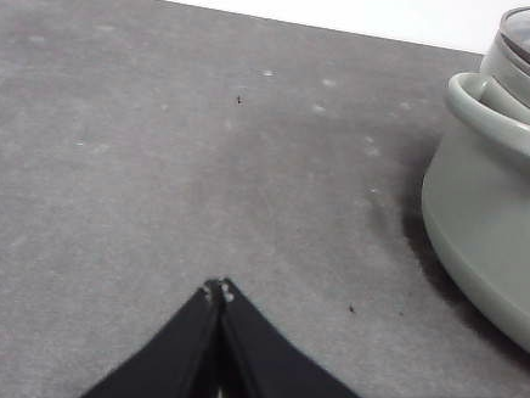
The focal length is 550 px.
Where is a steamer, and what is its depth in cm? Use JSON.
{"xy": [512, 247], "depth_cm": 27.2}
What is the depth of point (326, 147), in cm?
46.2
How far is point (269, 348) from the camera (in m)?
0.10
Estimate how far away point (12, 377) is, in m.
0.24
